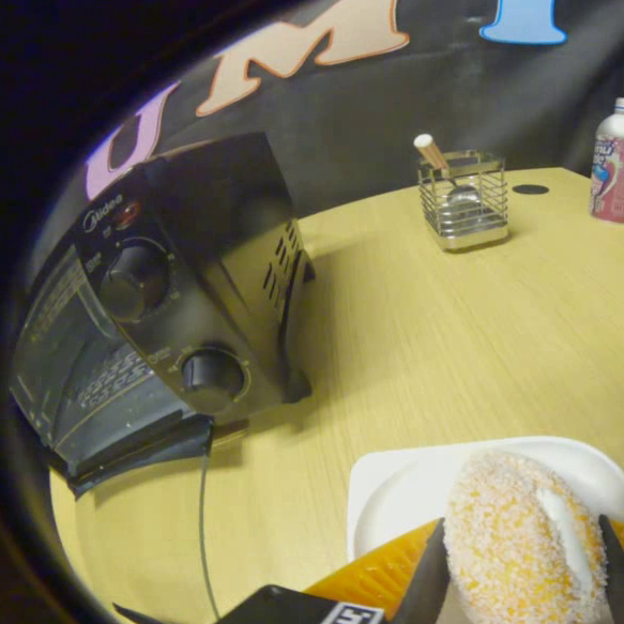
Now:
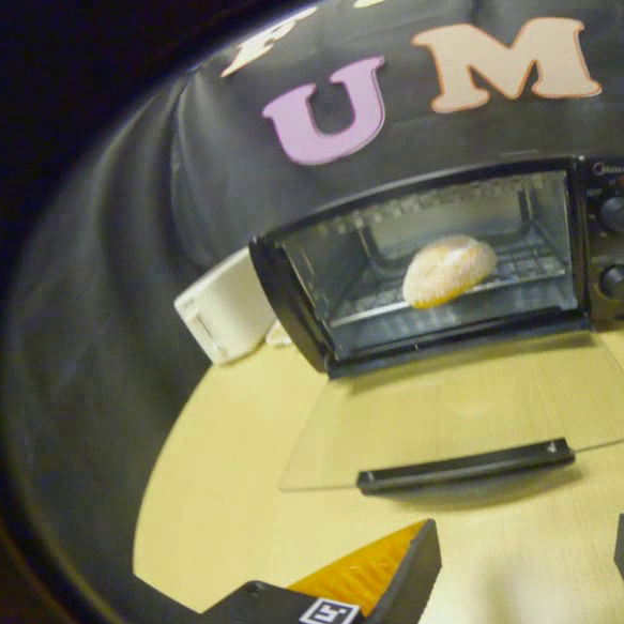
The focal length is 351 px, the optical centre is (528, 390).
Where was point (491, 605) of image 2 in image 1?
out of view
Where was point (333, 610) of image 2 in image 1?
on the gripper
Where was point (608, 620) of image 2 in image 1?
out of view
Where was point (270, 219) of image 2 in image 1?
out of view
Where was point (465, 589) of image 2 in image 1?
out of view
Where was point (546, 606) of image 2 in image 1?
out of view
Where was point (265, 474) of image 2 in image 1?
out of view
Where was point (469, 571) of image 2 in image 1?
out of view
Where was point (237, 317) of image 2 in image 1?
out of view
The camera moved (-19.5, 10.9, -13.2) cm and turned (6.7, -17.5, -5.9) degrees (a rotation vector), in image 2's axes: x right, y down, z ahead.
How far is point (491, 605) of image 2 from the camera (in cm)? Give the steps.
In image 1: out of view, so can't triangulate
Estimated depth ≈ 17.0 cm
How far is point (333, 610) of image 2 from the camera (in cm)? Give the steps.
In image 1: it moves with the camera, so can't triangulate
Estimated depth ≈ 6.1 cm
